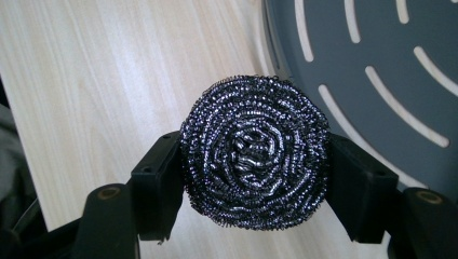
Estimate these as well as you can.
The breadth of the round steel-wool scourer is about 5 centimetres.
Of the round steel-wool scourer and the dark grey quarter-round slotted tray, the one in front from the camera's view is the round steel-wool scourer.
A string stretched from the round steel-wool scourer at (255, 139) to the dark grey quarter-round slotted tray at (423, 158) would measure 19 centimetres.
